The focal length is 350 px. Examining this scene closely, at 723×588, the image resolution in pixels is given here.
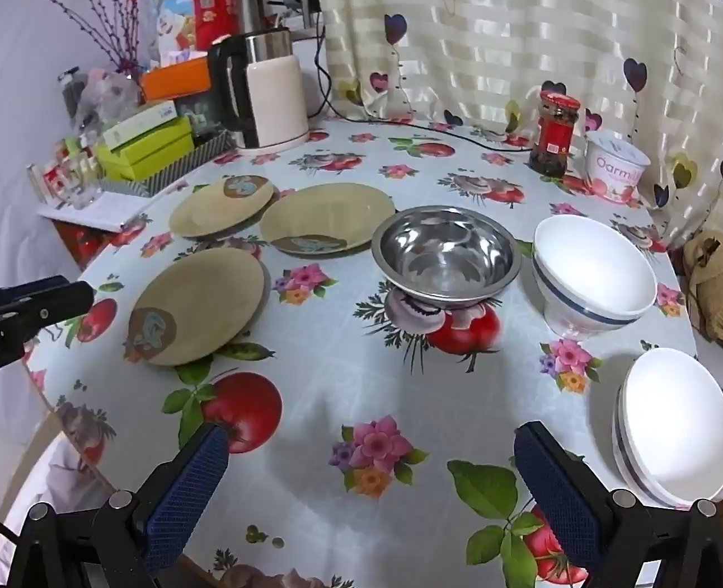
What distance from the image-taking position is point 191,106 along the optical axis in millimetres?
643

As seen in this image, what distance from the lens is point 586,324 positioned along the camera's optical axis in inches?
8.14

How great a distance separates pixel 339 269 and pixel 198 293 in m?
0.143

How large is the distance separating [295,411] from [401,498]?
0.310ft

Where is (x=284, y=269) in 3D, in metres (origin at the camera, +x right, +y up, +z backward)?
(-0.076, 0.025, -0.336)

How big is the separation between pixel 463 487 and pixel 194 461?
0.539 feet

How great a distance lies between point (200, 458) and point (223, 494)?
0.447ft

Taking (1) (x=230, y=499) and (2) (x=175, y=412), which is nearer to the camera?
(1) (x=230, y=499)

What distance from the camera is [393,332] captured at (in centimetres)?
27.1

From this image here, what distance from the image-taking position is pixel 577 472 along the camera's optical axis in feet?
0.224

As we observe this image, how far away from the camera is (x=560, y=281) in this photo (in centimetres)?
20.1

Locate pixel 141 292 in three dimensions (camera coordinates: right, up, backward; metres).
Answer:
(-0.250, 0.007, -0.336)

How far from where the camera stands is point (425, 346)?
25.8 centimetres

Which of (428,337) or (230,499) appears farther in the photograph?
(428,337)

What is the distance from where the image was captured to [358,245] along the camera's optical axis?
352 millimetres

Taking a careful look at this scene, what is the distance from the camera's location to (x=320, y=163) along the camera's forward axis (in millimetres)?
515

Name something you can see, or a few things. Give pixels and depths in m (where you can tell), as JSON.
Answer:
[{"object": "heart-patterned curtain", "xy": [538, 29]}, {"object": "shiny stainless steel bowl", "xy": [446, 253], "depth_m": 0.326}]

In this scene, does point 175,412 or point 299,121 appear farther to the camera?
point 299,121
